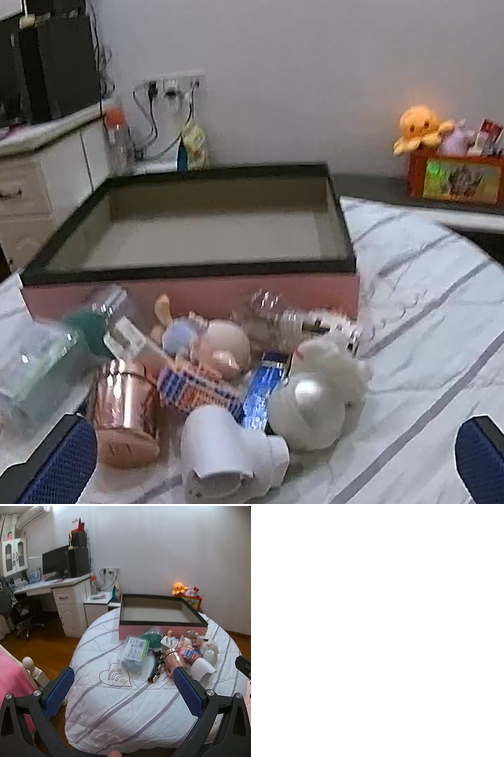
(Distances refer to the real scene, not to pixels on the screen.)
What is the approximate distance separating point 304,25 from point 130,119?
0.749 metres

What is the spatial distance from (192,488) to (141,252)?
0.304m

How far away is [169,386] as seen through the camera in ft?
0.761

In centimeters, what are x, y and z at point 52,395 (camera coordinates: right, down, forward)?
(-14.2, 9.8, 27.0)

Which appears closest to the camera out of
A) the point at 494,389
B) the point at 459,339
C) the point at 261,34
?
the point at 494,389

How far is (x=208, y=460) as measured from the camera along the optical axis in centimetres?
17.9

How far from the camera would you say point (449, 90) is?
1.302 m

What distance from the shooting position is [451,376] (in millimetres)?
265

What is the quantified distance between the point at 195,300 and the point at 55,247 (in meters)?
0.169

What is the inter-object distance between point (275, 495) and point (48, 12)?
153.2cm

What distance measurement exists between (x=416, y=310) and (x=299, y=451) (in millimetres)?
165

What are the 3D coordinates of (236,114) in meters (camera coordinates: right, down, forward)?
(-0.059, -0.503, 1.521)

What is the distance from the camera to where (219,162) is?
1621 mm

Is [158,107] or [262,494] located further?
[158,107]

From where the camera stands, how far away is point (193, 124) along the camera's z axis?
1509 mm

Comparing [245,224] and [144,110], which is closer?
[245,224]

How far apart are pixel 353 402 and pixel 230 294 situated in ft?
0.398

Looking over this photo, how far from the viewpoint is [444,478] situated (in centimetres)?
19.7

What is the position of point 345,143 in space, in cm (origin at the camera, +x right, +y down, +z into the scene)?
(33.1, -39.3, 148.3)

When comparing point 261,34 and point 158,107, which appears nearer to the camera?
point 261,34

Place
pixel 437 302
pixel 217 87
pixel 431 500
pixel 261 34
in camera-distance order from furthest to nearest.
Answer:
pixel 217 87 → pixel 261 34 → pixel 437 302 → pixel 431 500

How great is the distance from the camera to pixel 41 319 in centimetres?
34.7

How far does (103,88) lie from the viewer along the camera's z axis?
61.65 inches
